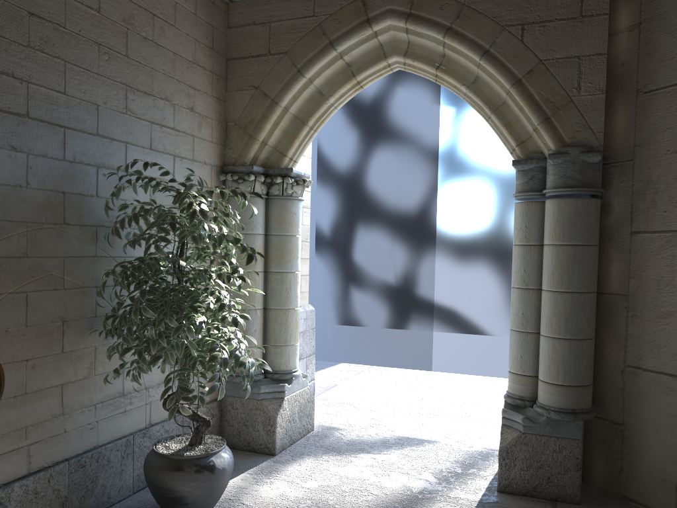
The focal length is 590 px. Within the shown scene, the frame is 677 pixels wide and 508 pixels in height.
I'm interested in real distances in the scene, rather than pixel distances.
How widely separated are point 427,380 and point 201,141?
3.42 m

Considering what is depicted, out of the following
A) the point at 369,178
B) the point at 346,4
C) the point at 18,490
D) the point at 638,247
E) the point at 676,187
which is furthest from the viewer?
the point at 369,178

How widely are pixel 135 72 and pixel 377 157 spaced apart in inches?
106

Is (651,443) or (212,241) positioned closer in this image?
(212,241)

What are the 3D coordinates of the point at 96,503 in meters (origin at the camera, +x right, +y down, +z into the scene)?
(-1.11, 1.01, 2.67)

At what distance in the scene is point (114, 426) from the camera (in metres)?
2.79

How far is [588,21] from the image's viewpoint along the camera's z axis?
9.31 ft

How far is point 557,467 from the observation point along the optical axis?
2929 mm

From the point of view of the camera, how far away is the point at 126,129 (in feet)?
9.15

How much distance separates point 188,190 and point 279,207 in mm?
994

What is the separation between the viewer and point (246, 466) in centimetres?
332

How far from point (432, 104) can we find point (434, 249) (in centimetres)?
123

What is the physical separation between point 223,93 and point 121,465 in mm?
2185

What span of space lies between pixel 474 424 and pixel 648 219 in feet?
6.61

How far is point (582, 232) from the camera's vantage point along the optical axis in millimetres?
2857

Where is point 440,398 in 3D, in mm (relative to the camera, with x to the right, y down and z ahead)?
(876, 1005, 5025)

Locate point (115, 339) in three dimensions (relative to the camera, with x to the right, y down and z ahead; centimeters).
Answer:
(-106, 28, 277)

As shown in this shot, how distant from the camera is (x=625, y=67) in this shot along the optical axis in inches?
117

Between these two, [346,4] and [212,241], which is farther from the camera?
[346,4]

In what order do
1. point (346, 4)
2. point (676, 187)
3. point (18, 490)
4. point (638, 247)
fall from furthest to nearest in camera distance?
point (346, 4) > point (638, 247) > point (676, 187) > point (18, 490)

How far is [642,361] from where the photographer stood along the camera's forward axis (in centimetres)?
287

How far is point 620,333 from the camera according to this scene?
2.99 metres

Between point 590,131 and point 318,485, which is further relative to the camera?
point 318,485
